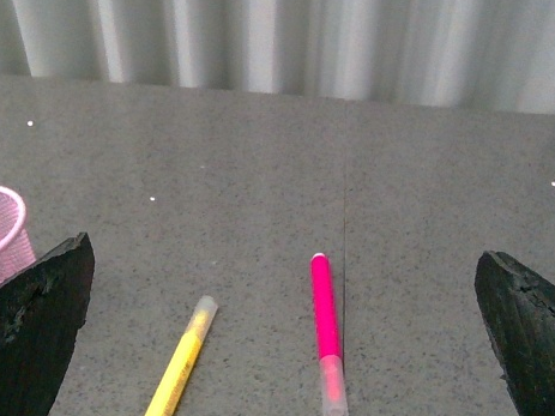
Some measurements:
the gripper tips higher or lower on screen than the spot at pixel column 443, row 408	higher
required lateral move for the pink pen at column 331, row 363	right
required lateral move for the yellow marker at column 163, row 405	left
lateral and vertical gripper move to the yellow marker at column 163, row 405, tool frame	left 6 centimeters and down 21 centimeters
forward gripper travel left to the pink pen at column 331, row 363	13 centimeters
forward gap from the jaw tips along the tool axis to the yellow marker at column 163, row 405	10 centimeters
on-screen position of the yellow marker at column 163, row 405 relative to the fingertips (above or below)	below
